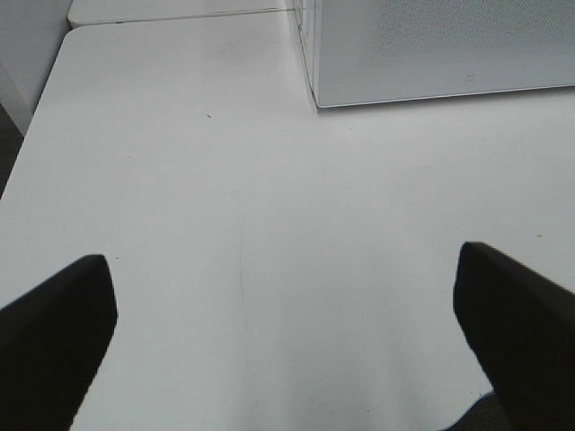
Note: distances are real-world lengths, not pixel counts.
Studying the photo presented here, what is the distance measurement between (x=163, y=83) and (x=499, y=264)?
0.547m

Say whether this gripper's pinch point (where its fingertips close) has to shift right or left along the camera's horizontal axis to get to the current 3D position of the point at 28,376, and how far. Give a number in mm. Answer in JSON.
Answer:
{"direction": "left", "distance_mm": 47}

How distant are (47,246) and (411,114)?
0.416 m

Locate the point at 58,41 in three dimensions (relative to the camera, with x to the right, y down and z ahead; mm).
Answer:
(-329, -224, 649)

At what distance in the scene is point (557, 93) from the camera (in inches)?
21.39

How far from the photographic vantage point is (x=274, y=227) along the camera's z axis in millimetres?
431

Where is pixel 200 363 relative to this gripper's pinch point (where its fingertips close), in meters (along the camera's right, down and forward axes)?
(-0.067, 0.100, 0.230)

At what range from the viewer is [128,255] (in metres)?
0.416

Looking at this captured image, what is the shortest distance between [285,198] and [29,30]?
0.402 metres

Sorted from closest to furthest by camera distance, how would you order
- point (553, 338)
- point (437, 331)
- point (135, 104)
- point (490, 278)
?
point (553, 338) → point (490, 278) → point (437, 331) → point (135, 104)

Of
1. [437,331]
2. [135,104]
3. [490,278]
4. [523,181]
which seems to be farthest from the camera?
[135,104]

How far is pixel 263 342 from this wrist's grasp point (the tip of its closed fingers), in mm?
255

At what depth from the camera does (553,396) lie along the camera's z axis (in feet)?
0.282

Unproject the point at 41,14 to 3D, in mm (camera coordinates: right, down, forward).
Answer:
(-330, -245, 604)

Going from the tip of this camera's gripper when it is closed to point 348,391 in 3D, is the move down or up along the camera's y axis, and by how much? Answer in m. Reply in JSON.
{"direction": "down", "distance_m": 0.115}

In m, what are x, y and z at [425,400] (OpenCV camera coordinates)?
(0.103, 0.151, 0.330)

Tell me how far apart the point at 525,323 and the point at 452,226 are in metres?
0.349

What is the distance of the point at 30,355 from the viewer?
3.26 inches

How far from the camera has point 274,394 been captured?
335 millimetres

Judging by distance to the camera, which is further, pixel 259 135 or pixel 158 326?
pixel 259 135

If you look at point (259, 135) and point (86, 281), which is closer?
point (86, 281)

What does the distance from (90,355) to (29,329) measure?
0.091 ft

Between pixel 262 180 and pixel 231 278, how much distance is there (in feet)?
0.388

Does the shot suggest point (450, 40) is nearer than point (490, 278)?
No

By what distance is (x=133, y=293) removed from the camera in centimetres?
39.2

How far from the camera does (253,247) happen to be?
1.369 ft

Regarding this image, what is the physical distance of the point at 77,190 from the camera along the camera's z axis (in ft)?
1.538
